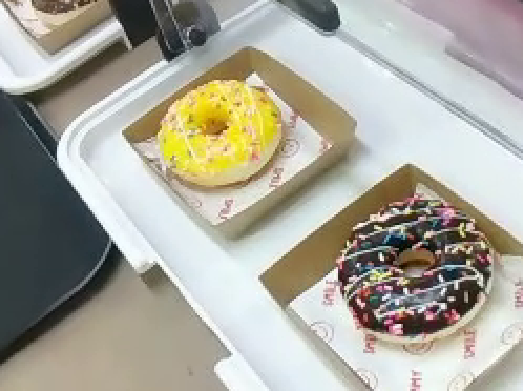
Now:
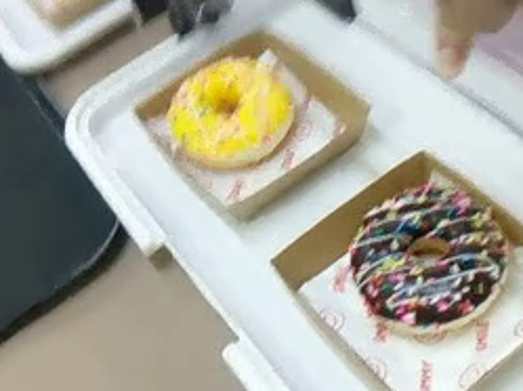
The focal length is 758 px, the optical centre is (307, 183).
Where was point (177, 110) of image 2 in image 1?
[166, 132]
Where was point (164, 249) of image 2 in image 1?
[157, 267]
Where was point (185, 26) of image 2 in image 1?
[174, 48]
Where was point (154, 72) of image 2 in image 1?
[144, 94]
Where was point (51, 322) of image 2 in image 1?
[46, 342]
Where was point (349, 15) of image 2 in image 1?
[335, 32]
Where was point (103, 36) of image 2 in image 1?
[94, 59]
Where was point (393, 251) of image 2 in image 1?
[380, 263]
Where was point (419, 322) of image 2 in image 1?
[406, 332]
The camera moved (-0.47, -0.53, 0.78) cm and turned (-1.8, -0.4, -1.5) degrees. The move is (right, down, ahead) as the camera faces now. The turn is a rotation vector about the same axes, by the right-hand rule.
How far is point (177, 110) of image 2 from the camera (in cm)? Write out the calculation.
Match in image 1: (166, 132)
Lens distortion: small
With the camera's turn undone = (166, 132) rotated by (1.8, 0.4, 1.5) degrees = (173, 104)
Shift in y = 104 - 110 = -6 px, too small to triangulate
Estimated depth ≈ 55.7 cm
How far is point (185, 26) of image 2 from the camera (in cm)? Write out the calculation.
Match in image 1: (174, 48)
Lens distortion: small
With the camera's turn undone = (174, 48) rotated by (1.8, 0.4, 1.5) degrees = (183, 20)
Shift in y = 20 - 26 = -6 px, too small to triangulate
Estimated depth ≈ 61.0 cm
